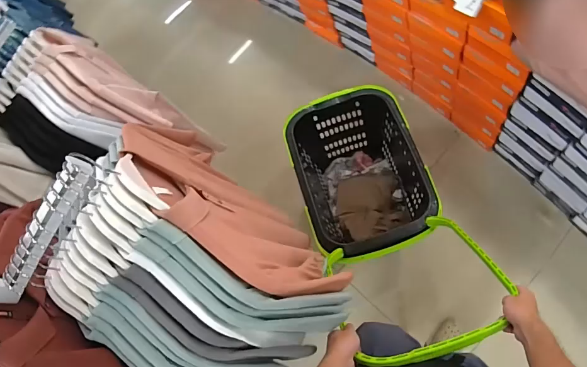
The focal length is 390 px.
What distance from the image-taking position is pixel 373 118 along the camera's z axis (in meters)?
1.453

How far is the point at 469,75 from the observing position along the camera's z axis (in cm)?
113.6

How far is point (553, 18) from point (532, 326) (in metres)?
0.697

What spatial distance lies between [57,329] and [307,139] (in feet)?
3.460

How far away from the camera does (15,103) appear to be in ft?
2.429

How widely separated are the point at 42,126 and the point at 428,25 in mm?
1110

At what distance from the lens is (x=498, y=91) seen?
1.066 metres

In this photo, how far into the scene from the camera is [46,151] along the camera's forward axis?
763 mm

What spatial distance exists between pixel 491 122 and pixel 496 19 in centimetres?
52.0

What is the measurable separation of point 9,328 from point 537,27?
1163 millimetres

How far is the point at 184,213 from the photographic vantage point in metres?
0.495

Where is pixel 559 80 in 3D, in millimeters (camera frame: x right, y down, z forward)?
(622, -277, 744)

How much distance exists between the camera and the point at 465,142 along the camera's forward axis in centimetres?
148.5

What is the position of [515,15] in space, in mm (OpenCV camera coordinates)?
(529, -444, 776)

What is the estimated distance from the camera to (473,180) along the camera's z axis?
1502mm

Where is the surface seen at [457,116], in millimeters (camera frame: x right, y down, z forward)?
(653, -288, 1451)

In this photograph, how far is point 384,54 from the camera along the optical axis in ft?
5.086
